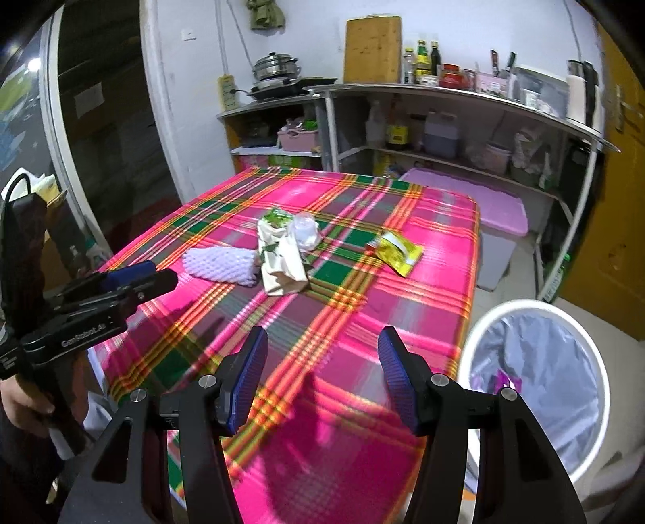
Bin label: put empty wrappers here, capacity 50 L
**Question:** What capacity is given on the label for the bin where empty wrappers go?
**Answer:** 50 L

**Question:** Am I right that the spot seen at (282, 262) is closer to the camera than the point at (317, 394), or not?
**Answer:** No.

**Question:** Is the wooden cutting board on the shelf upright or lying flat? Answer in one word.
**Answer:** Upright

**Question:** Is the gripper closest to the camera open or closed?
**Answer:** It is open

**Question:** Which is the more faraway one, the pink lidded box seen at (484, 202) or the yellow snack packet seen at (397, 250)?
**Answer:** The pink lidded box.

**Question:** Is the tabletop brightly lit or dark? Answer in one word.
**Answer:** Bright

